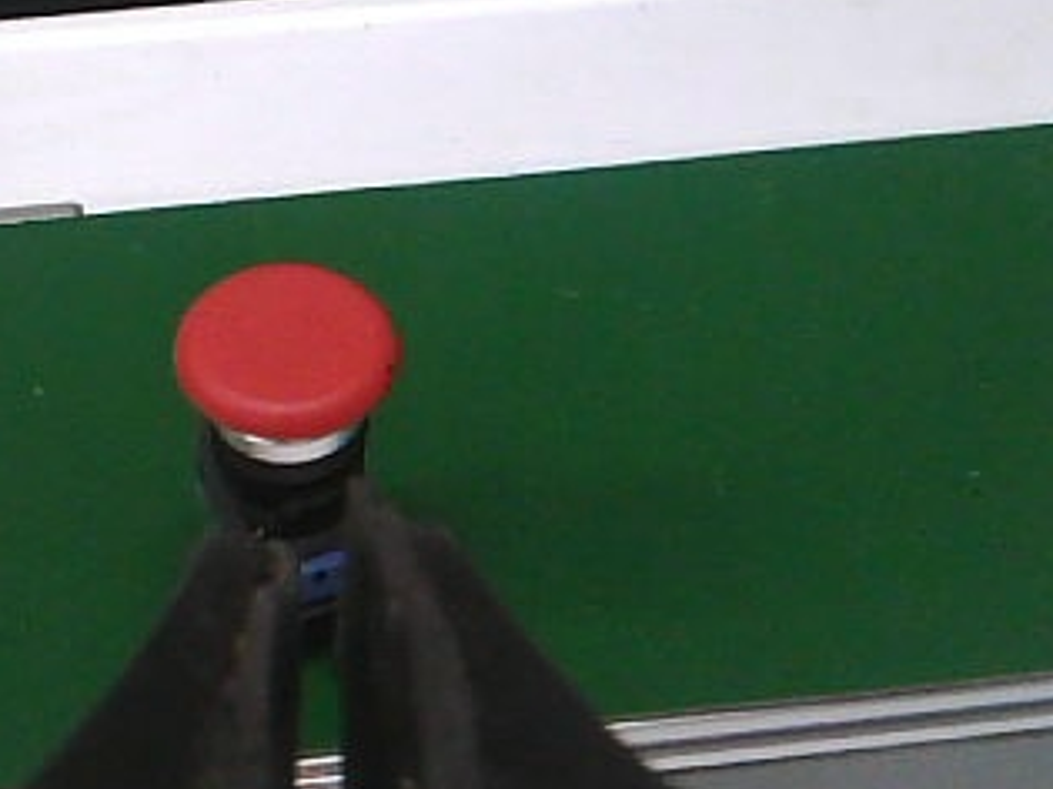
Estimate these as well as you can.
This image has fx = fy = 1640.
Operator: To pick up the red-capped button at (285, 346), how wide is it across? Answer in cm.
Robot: 4.1 centimetres.
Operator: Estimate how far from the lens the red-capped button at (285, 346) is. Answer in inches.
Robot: 11.7 inches.
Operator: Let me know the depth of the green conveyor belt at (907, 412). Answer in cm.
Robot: 36.1 centimetres.
